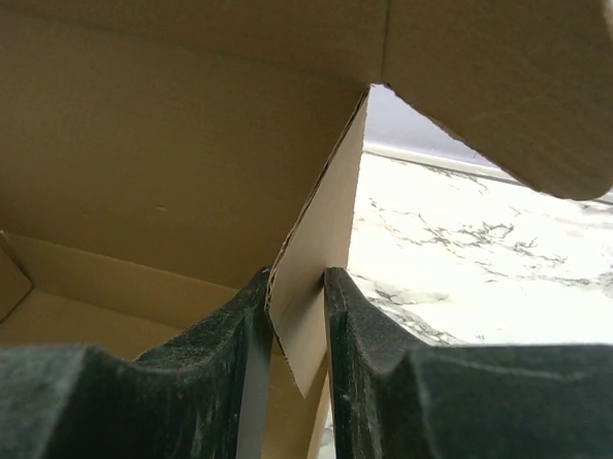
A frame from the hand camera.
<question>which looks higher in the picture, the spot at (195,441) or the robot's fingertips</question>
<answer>the robot's fingertips</answer>
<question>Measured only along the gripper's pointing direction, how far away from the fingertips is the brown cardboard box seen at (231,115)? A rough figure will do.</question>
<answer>51 mm</answer>
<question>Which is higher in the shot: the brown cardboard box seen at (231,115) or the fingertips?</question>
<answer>the brown cardboard box seen at (231,115)</answer>
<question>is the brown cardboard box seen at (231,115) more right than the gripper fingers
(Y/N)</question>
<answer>N</answer>
